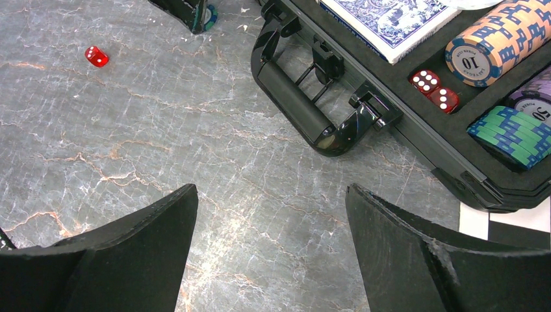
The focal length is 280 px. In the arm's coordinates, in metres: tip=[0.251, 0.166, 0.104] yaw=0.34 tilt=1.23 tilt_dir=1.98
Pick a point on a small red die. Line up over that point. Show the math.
Small red die: at (444, 97)
Going straight down, the gripper lands at: (296, 213)
Offset right in the image: about 0.111 m
Offset up in the image: about 0.067 m
Image right, in the arm's axes = (cos(yaw), sin(yaw)) = (cos(0.34), sin(0.34)) = (0.943, 0.333)
Image up, in the arm's axes = (-sin(yaw), cos(yaw)) = (-0.333, 0.943)
Move = offset right * image right + offset up * image up = 0.111 * (0.943, 0.333) + 0.067 * (-0.333, 0.943) = (0.082, 0.100) m
Goal = tip + move = (0.251, 0.166) + (0.082, 0.100) = (0.333, 0.266) m
Distance to move = sqrt(0.082^2 + 0.100^2) = 0.129 m
Lined up before the move (within 0.02 m)? 0.129 >= 0.02, so no
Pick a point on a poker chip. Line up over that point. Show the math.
Poker chip: at (488, 49)
Going straight down, the gripper lands at: (296, 213)
Offset right in the image: about 0.132 m
Offset up in the image: about 0.085 m
Image right, in the arm's axes = (cos(yaw), sin(yaw)) = (cos(0.34), sin(0.34)) = (0.943, 0.333)
Image up, in the arm's axes = (-sin(yaw), cos(yaw)) = (-0.333, 0.943)
Move = offset right * image right + offset up * image up = 0.132 * (0.943, 0.333) + 0.085 * (-0.333, 0.943) = (0.096, 0.124) m
Goal = tip + move = (0.251, 0.166) + (0.096, 0.124) = (0.347, 0.290) m
Distance to move = sqrt(0.096^2 + 0.124^2) = 0.157 m
Lined up before the move (within 0.02 m)? 0.157 >= 0.02, so no
